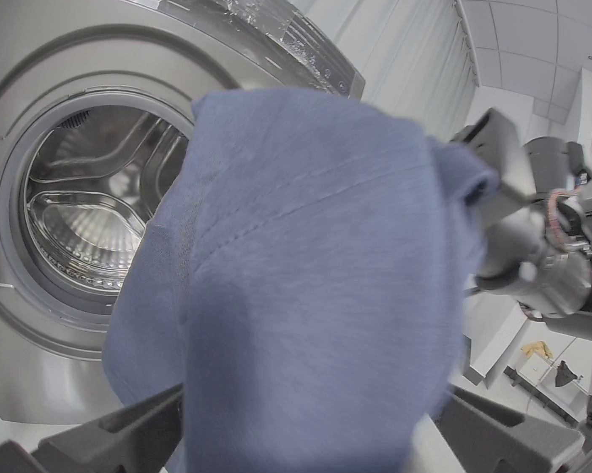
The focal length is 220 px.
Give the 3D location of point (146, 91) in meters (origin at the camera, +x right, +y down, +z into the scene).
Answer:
(-0.166, -0.167, 0.198)

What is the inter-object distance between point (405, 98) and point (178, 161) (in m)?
1.39

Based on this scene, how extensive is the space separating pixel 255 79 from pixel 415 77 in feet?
4.97

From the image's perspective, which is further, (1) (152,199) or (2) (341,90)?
(1) (152,199)

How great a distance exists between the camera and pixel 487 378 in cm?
109.5

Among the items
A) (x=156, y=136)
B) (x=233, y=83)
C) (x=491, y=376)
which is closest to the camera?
(x=233, y=83)

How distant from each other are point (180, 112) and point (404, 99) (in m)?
1.46

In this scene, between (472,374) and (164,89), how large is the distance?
2.08 meters

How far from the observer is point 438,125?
1.59 m

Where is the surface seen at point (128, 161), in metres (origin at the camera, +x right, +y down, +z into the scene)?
(-0.370, -0.177, 0.416)

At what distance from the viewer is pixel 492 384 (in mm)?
1036

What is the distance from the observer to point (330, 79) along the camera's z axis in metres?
0.31

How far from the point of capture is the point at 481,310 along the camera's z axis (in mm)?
1866

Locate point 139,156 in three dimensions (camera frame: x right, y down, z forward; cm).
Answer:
(-34.8, -18.8, 42.8)

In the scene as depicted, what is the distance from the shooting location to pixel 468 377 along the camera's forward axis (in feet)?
3.74

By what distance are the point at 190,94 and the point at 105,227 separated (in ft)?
1.37

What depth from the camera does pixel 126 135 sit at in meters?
0.39

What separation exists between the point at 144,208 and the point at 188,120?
13.66 inches

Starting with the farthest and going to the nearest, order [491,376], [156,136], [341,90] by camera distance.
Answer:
[491,376] > [156,136] > [341,90]

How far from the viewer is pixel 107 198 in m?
0.42

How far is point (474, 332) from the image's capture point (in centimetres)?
187.0
